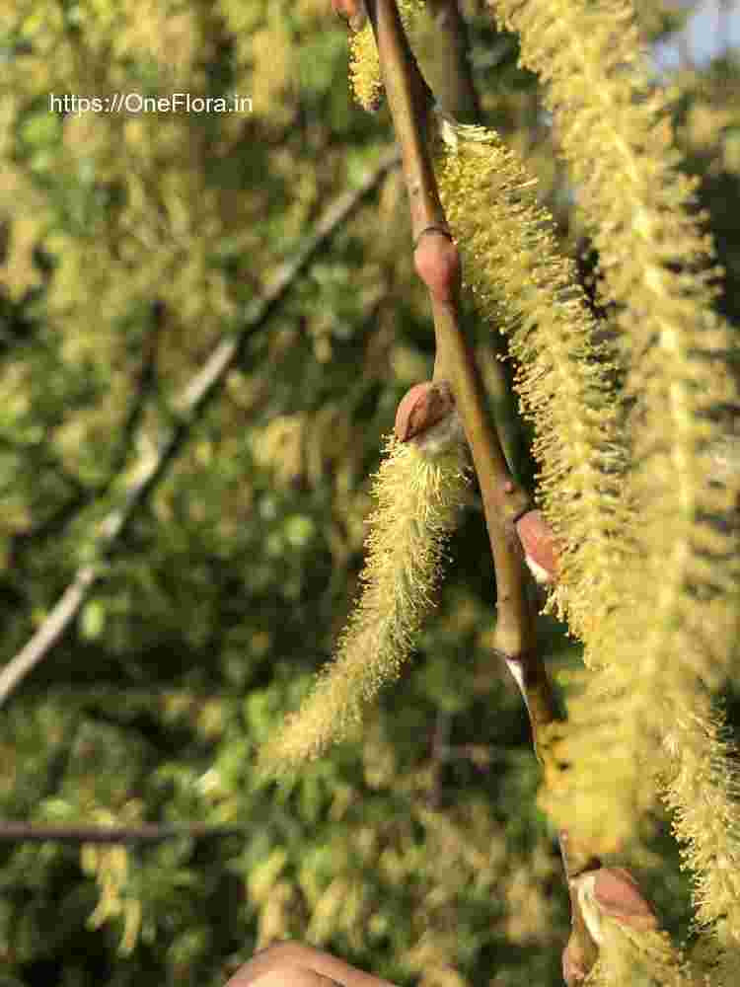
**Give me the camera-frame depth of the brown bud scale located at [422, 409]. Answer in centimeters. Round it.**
Approximately 19 centimeters.

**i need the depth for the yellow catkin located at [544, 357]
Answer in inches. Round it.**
Approximately 7 inches.

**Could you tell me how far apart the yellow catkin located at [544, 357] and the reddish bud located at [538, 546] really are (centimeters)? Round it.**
Approximately 2 centimeters.

